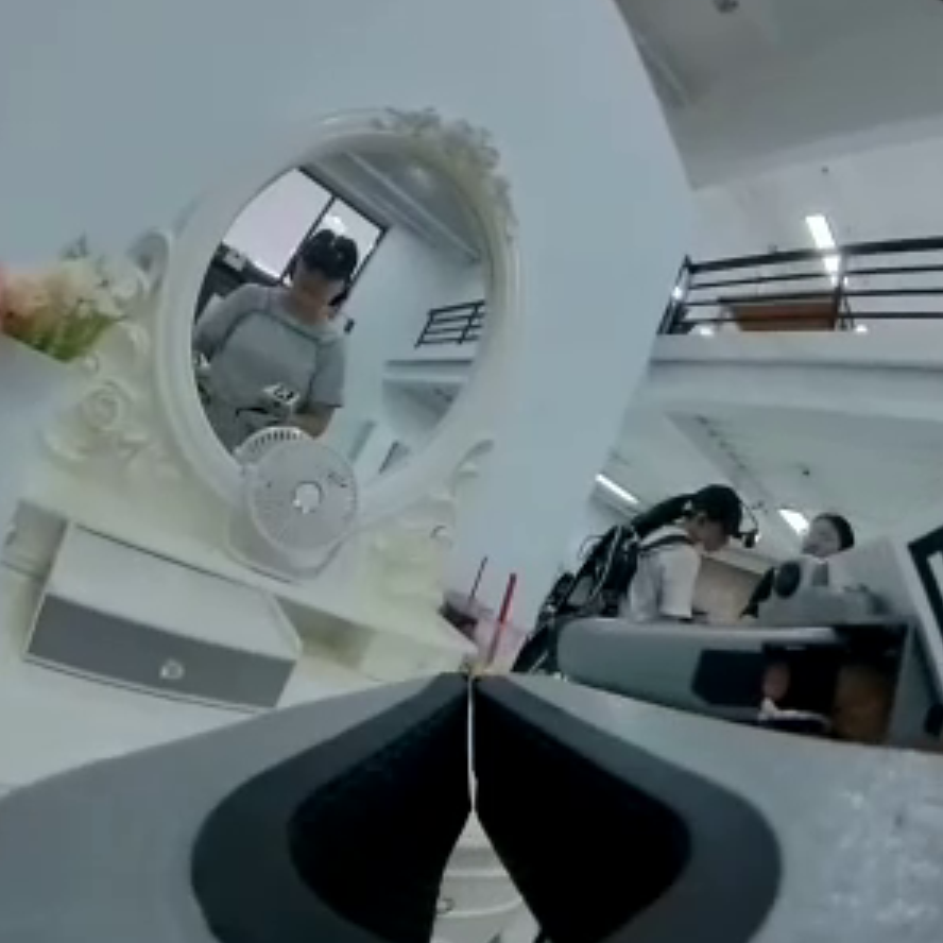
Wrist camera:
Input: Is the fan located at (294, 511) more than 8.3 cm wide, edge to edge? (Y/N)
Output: Y
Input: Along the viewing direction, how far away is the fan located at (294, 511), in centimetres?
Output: The fan located at (294, 511) has a depth from the camera of 59.3 cm.
